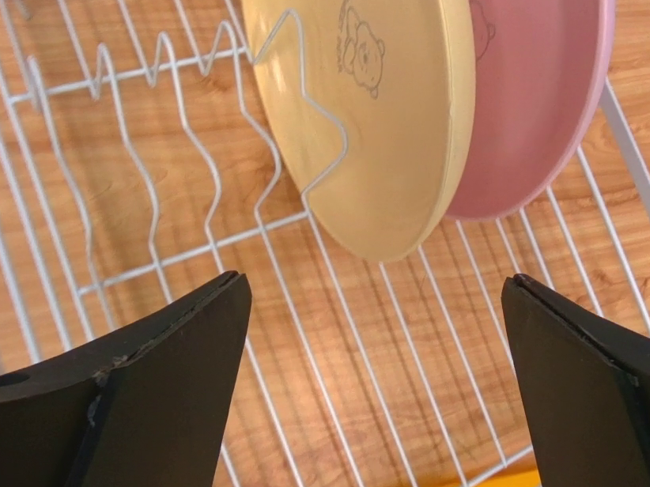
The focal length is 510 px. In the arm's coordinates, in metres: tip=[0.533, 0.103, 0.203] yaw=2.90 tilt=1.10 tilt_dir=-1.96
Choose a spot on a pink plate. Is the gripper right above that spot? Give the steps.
Pink plate: pixel (540, 74)
Where the gripper would land: (295, 309)
Error right in the image ~ 0.084 m
Error up in the image ~ 0.096 m
Image right, in the arm's axes = (cos(yaw), sin(yaw)) = (cos(2.90), sin(2.90)) = (-0.971, 0.239)
Image up, in the arm's axes = (-sin(yaw), cos(yaw)) = (-0.239, -0.971)
Move = error right * image right + error up * image up = 0.084 * (-0.971, 0.239) + 0.096 * (-0.239, -0.971) = (-0.105, -0.073) m
Target = tip + move = (0.533, 0.103) + (-0.105, -0.073) = (0.428, 0.030) m
Length of the move = sqrt((-0.105)**2 + (-0.073)**2) = 0.128 m
Lined up (within 0.02 m)? 0.128 >= 0.02, so no
